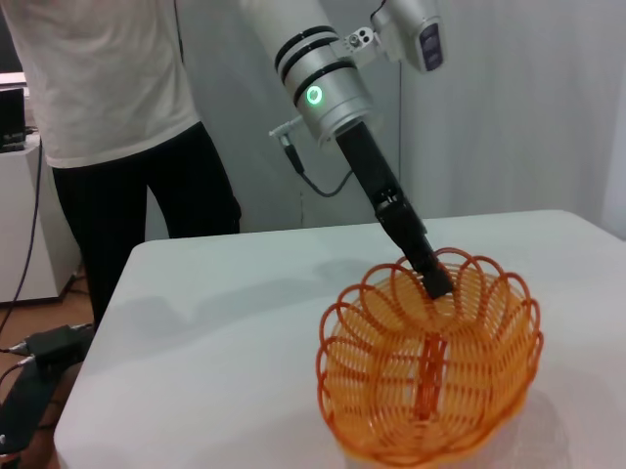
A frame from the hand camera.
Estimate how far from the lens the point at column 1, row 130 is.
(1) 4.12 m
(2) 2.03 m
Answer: (2) 2.03 m
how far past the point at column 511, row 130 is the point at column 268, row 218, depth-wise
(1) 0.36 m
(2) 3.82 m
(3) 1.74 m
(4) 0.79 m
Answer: (4) 0.79 m
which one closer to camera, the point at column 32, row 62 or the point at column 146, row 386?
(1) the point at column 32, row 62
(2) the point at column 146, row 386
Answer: (2) the point at column 146, row 386
